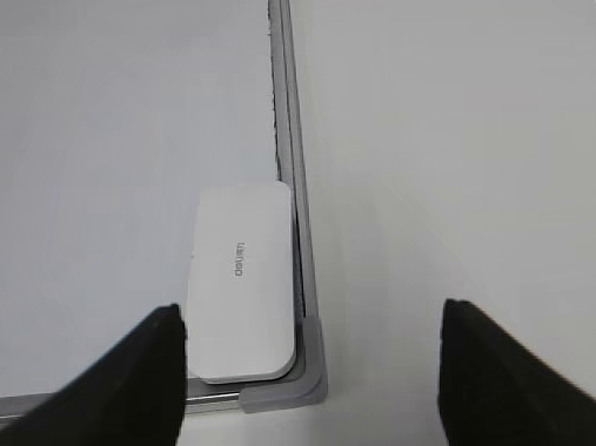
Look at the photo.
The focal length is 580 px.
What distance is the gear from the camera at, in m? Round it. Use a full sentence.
I can't see the gear here.
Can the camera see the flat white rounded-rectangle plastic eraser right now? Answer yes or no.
Yes
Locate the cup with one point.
This photo doesn't show any cup.
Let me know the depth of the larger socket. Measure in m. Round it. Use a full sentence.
I don't see the larger socket anywhere in the frame.
